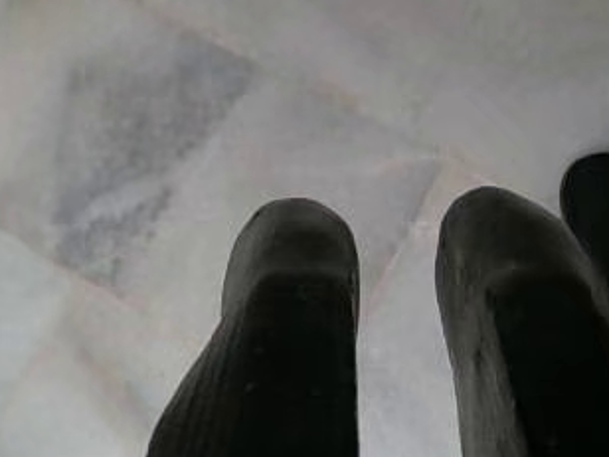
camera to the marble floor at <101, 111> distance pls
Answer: 75 cm, roughly.
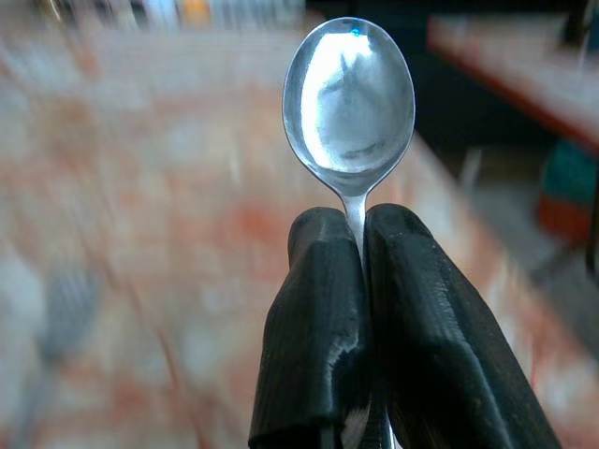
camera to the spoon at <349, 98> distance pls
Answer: 12 cm, roughly.
